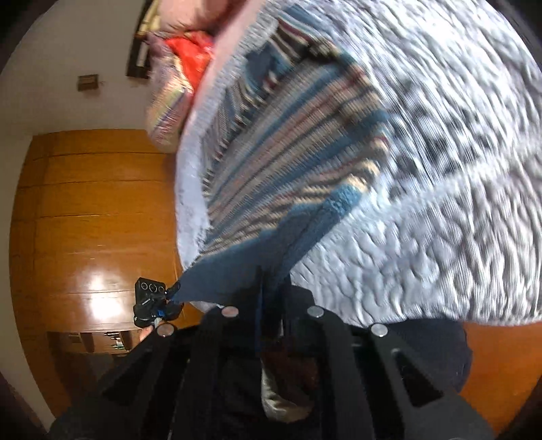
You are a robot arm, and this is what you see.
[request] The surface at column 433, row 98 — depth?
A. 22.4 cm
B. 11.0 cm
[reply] B
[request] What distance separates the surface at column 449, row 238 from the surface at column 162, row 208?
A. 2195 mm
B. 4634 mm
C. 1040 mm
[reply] A
